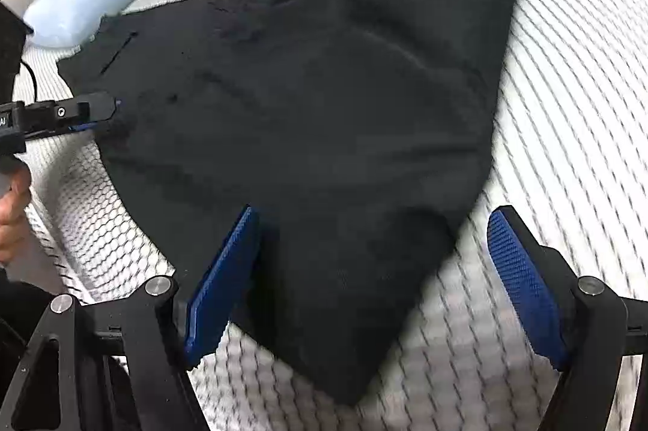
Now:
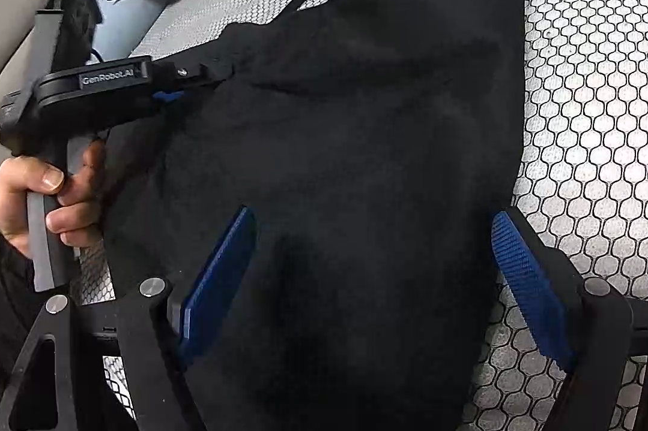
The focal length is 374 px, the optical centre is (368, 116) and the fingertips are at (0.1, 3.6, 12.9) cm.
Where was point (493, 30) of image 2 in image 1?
[484, 24]
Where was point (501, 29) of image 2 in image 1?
[490, 25]
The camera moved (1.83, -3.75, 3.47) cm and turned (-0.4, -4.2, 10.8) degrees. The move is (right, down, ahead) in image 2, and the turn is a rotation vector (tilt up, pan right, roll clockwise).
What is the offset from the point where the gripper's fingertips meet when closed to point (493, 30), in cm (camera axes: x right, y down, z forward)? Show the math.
In image 1: (484, 24)
Lens distortion: too large to triangulate
Depth ≈ 16.8 cm
Right of the camera ≈ 6.0 cm
Down from the camera ≈ -4.1 cm
Offset = (right, down, depth) - fingertips = (6.0, -4.1, 16.8) - (0.1, 3.6, 12.9) = (5.9, -7.7, 3.9) cm
Is that point where the fingertips would close? no
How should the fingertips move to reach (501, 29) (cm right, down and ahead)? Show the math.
In image 1: (490, 25)
Lens distortion: too large to triangulate
Depth ≈ 16.9 cm
Right of the camera ≈ 6.4 cm
Down from the camera ≈ -4.2 cm
Offset = (right, down, depth) - fingertips = (6.4, -4.2, 16.9) - (0.1, 3.6, 12.9) = (6.3, -7.8, 4.0) cm
Is that point where the fingertips would close? no
